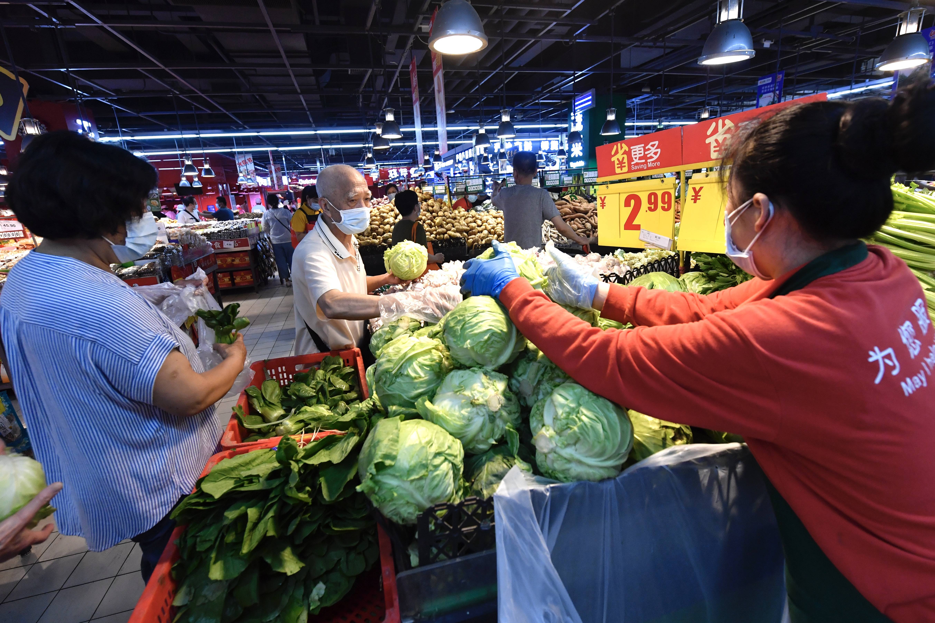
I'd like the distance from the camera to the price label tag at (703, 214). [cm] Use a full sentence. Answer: From the lens, the price label tag at (703, 214) is about 165.1 centimetres away.
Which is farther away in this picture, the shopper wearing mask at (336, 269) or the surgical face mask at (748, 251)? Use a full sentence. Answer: Between the shopper wearing mask at (336, 269) and the surgical face mask at (748, 251), the more distant from the lens is the shopper wearing mask.
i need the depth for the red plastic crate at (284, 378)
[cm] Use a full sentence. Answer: The distance from the camera to the red plastic crate at (284, 378) is 184.1 centimetres.
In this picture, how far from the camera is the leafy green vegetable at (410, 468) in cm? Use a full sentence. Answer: Measured from the camera, the leafy green vegetable at (410, 468) is 95.2 centimetres away.
